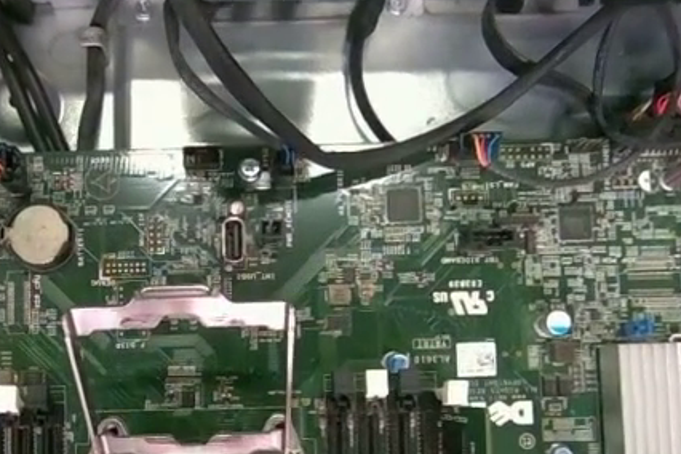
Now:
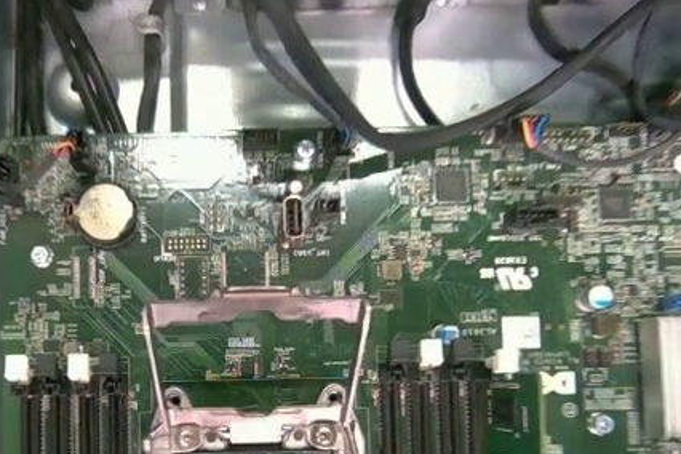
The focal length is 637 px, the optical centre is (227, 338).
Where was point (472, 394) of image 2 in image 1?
[423, 425]
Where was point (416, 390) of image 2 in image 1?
[364, 421]
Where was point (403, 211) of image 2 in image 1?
[352, 232]
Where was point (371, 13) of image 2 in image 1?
[324, 23]
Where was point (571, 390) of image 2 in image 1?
[529, 420]
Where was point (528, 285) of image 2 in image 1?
[483, 309]
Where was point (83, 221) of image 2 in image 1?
[16, 244]
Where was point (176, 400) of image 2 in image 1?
[114, 431]
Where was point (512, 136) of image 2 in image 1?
[466, 153]
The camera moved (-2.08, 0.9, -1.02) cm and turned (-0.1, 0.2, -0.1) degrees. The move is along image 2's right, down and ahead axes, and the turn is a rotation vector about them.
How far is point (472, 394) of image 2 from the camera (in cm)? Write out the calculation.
Same point in image 1: (423, 425)
Lens distortion: small
Without the rotation = (423, 425) rotated by (0.1, -0.2, 0.1) degrees = (420, 424)
Disparity in x = 420 - 472 = -52 px
Pixels from centre = 420 - 227 = 193 px
Depth = (focal length * move right - pixels from centre * move ahead) / disparity = (637 * (-2.08) - 193 * (-1.02)) / (-52) = (-1324.96 - (-196.86)) / (-52) = -1128.1 / (-52) = 21.7 cm
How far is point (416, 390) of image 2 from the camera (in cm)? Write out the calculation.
Same point in image 1: (364, 421)
Lens distortion: small
Without the rotation = (364, 421) rotated by (0.1, -0.2, 0.1) degrees = (362, 420)
Disparity in x = 362 - 416 = -54 px
Pixels from centre = 362 - 227 = 135 px
Depth = (focal length * move right - pixels from centre * move ahead) / disparity = (637 * (-2.08) - 135 * (-1.02)) / (-54) = (-1324.96 - (-137.7)) / (-54) = -1187.26 / (-54) = 22.0 cm
